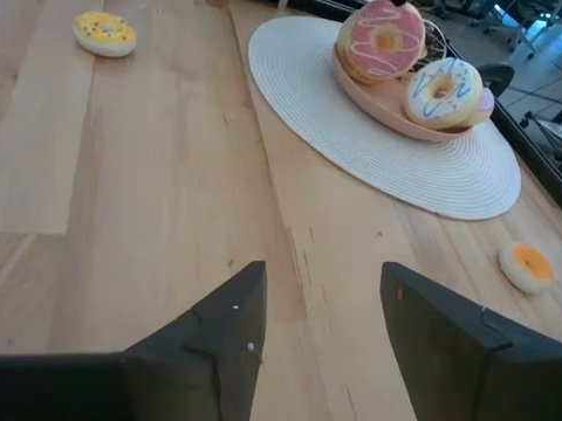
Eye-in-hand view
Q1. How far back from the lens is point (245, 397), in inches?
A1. It's roughly 3.1 in from the lens.

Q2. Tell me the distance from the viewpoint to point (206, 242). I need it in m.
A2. That's 0.247 m.

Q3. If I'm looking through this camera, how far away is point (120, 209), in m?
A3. Somewhere near 0.241 m.

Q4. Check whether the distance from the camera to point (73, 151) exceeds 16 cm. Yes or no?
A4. yes

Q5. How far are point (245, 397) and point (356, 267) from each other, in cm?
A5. Somewhere around 21.0 cm.

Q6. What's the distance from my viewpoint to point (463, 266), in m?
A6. The camera is 0.321 m from point (463, 266).

